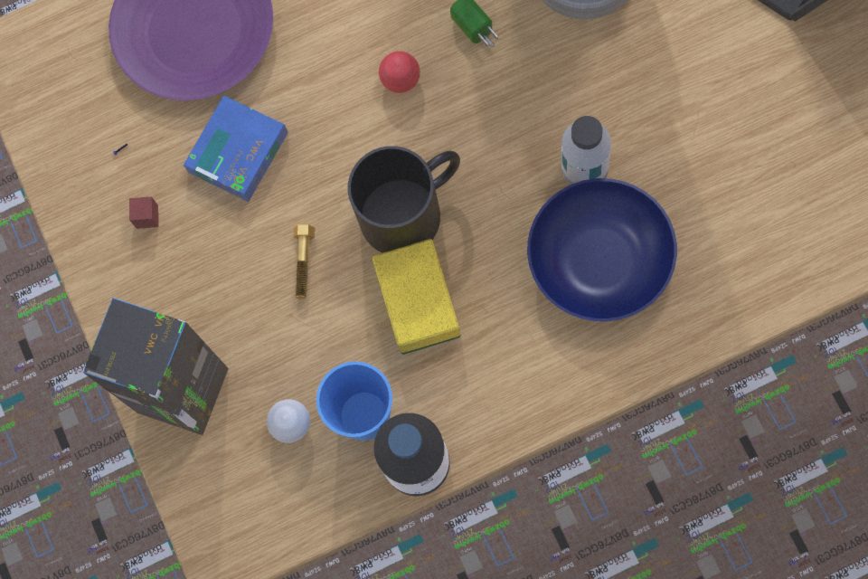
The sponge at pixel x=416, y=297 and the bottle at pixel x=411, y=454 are twenty centimetres apart.
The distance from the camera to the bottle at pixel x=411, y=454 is one hundred forty-six centimetres.
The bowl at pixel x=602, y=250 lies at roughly one hundred sixty-four centimetres from the camera.
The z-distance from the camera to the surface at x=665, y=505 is two hundred forty-three centimetres.
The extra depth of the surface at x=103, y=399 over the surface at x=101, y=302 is eighty-seven centimetres.
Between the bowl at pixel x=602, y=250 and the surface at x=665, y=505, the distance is eighty-nine centimetres.
